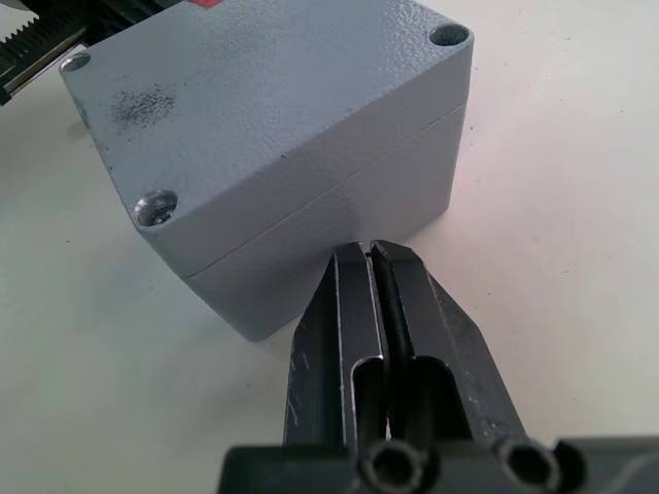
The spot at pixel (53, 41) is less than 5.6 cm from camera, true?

no

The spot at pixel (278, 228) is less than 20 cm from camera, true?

yes

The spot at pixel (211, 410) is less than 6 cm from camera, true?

no

